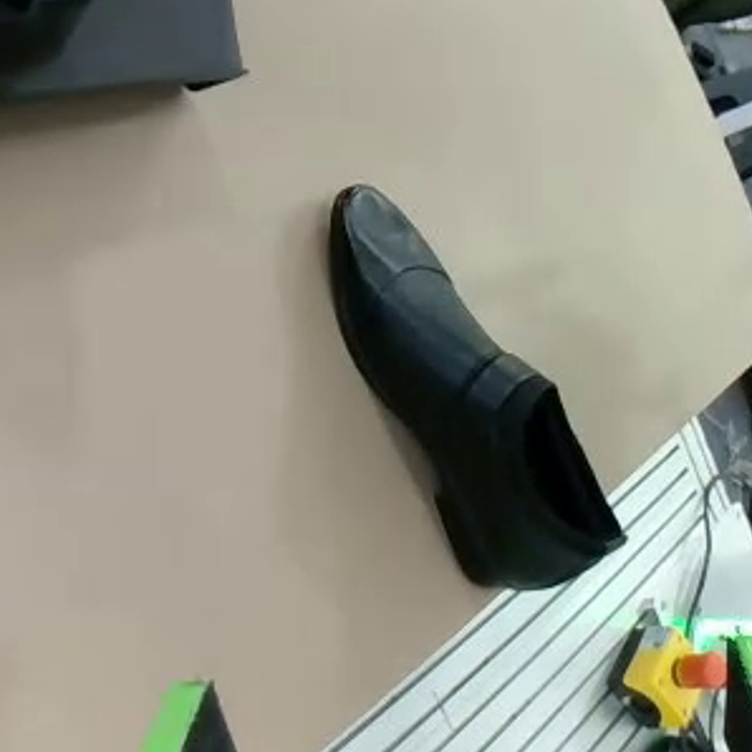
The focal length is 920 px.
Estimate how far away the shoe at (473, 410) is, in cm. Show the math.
Real span ≈ 26.9 cm
Edge pixels: (356, 188), (563, 581)
Apparent span = √((563 − 356)² + (581 − 188)²) = 444 px
Distance from the camera = focal length × real span / apparent span = 920 × 26.9 / 444 = 55.7 cm
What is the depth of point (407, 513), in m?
0.56
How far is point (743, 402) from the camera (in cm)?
292.8
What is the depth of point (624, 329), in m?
0.77
